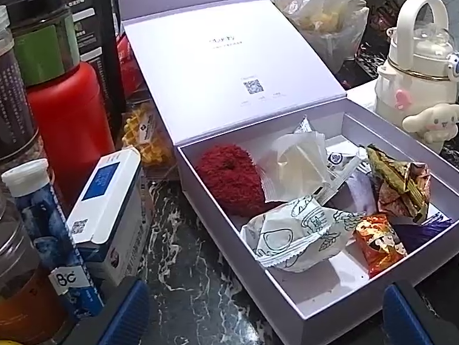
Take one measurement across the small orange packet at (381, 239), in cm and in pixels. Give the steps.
True size ≈ 3.3 cm
Opposite edges: (361, 251), (395, 232)
Size in pixels = √((395 − 361)² + (251 − 232)²) = 39 px
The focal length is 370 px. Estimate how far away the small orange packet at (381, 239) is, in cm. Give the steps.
Distance = focal length × true size / size in pixels = 370 × 3.3 / 39 = 31.3 cm
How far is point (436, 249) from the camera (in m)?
0.277
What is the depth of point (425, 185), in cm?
30.4
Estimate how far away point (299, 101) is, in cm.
41.9
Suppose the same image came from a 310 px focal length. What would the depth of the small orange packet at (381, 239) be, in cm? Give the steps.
Distance = focal length × true size / size in pixels = 310 × 3.3 / 39 = 26.2 cm
